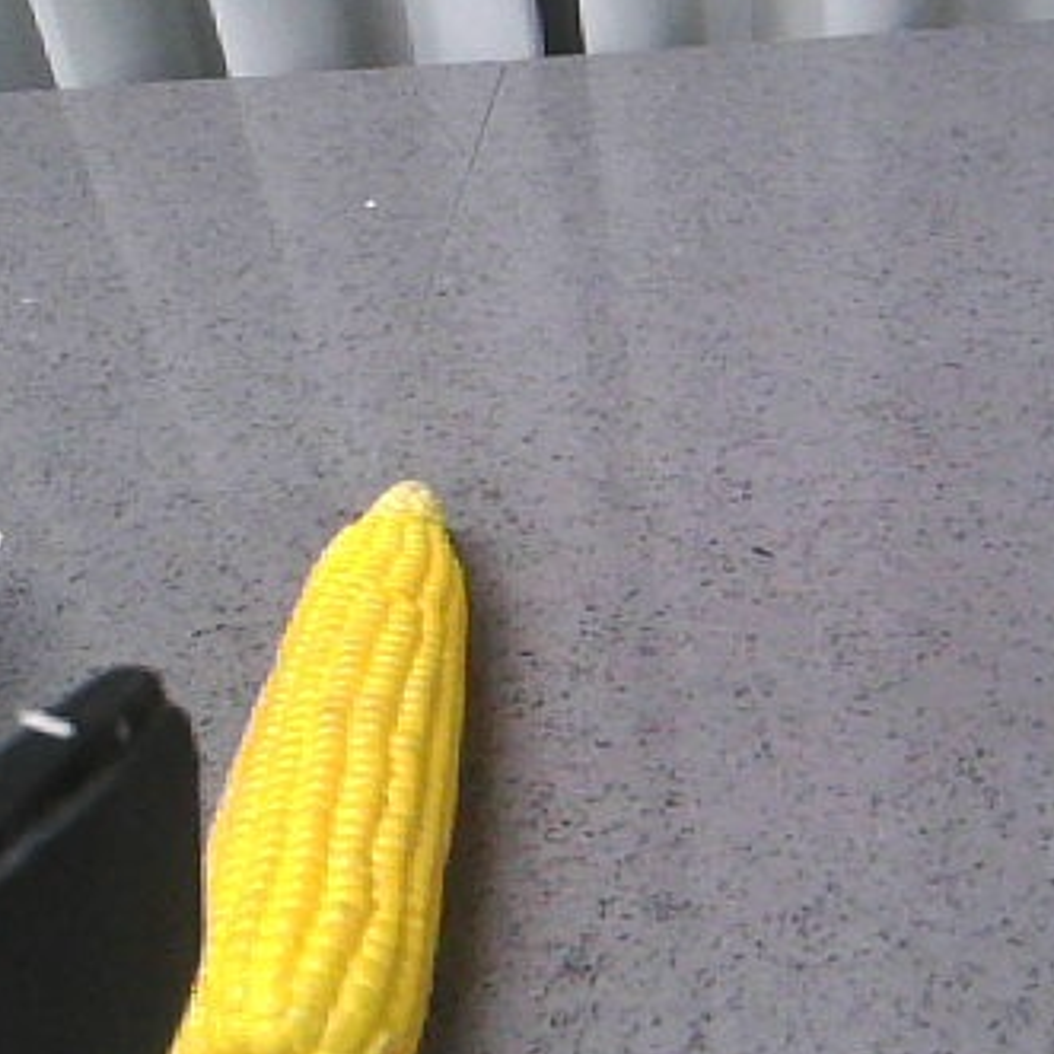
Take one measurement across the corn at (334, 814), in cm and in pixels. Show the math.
Real span ~ 4.7 cm
Endpoints: (225, 793), (447, 837)
Apparent span = sqrt((447 - 225)**2 + (837 - 793)**2) = 226 px
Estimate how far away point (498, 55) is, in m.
0.76
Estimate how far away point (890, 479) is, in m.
0.46
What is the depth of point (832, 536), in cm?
44.1
